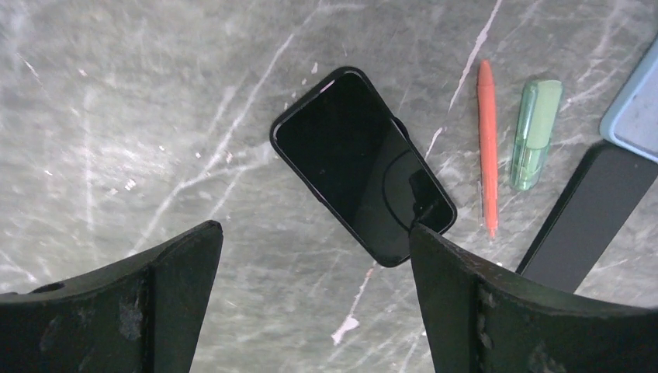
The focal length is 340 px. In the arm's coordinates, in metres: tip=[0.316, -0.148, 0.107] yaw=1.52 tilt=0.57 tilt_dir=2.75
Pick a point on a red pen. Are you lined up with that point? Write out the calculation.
Red pen: at (485, 77)
Spot straight below the gripper: (293, 171)
Offset right in the image ≈ 0.132 m
Offset up in the image ≈ 0.061 m
Image right, in the arm's axes = (cos(yaw), sin(yaw)) = (cos(1.52), sin(1.52)) = (0.051, 0.999)
Image up, in the arm's axes = (-sin(yaw), cos(yaw)) = (-0.999, 0.051)
Move = offset right × image right + offset up × image up = 0.132 × (0.051, 0.999) + 0.061 × (-0.999, 0.051) = (-0.054, 0.135) m
New position = tip + move = (0.316, -0.148) + (-0.054, 0.135) = (0.262, -0.013) m
Length of the move = √((-0.054)² + 0.135²) = 0.145 m
Lined up (within 0.02 m)? 0.145 ≥ 0.02, so no
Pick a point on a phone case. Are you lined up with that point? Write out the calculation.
Phone case: at (311, 95)
Spot straight below the gripper: (293, 171)
Offset right in the image ≈ 0.012 m
Offset up in the image ≈ 0.050 m
Image right, in the arm's axes = (cos(yaw), sin(yaw)) = (cos(1.52), sin(1.52)) = (0.051, 0.999)
Image up, in the arm's axes = (-sin(yaw), cos(yaw)) = (-0.999, 0.051)
Move = offset right × image right + offset up × image up = 0.012 × (0.051, 0.999) + 0.050 × (-0.999, 0.051) = (-0.049, 0.015) m
New position = tip + move = (0.316, -0.148) + (-0.049, 0.015) = (0.267, -0.133) m
Length of the move = √((-0.049)² + 0.015²) = 0.051 m
Lined up (within 0.02 m)? 0.051 ≥ 0.02, so no
